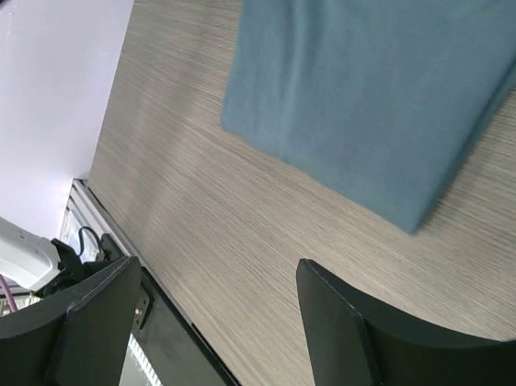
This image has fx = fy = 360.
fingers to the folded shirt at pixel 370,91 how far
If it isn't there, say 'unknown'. roughly 25 centimeters
